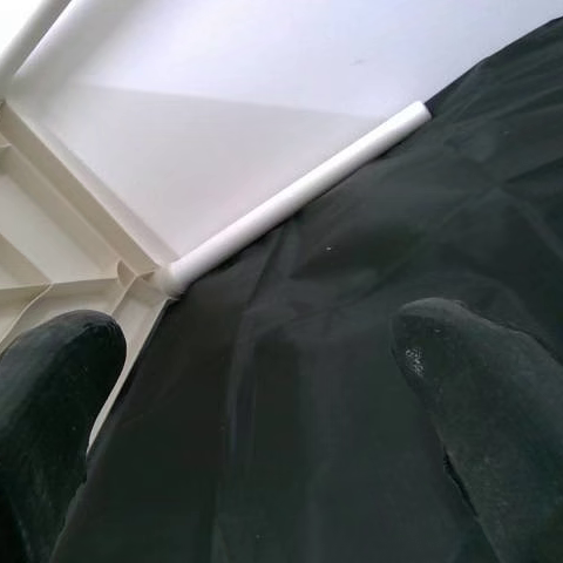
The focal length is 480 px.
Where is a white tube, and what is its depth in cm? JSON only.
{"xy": [175, 276], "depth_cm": 68.9}
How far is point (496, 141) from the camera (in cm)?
35.1
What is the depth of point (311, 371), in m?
0.25
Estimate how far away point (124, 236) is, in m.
0.67
